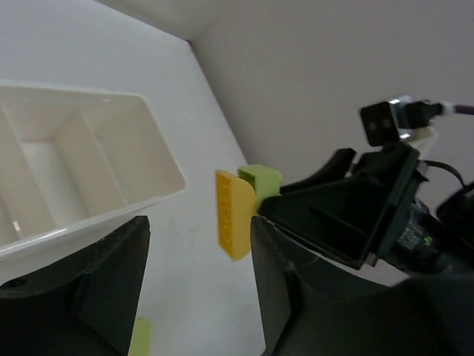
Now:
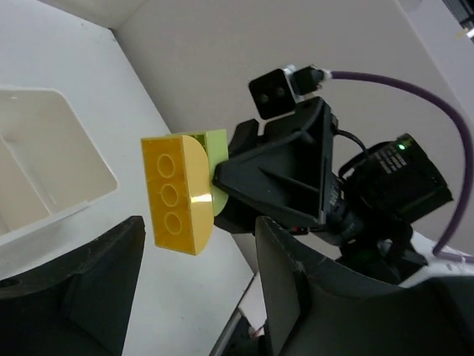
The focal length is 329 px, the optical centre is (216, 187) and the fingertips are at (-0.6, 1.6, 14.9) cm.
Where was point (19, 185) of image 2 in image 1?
[103, 177]
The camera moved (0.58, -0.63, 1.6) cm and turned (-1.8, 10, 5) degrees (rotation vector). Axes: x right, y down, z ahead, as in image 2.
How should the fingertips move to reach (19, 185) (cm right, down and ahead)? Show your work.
In image 1: (103, 177)
Lens distortion: small, but the shift is too small to rely on once the turn is undone
Depth ≈ 32.0 cm
Right of the camera ≈ -19.4 cm
Down from the camera ≈ -0.2 cm
Offset = (right, down, depth) − fingertips = (-19.4, -0.2, 32.0) − (-0.6, 1.6, 14.9) = (-18.8, -1.8, 17.1) cm
Between the fingers? no
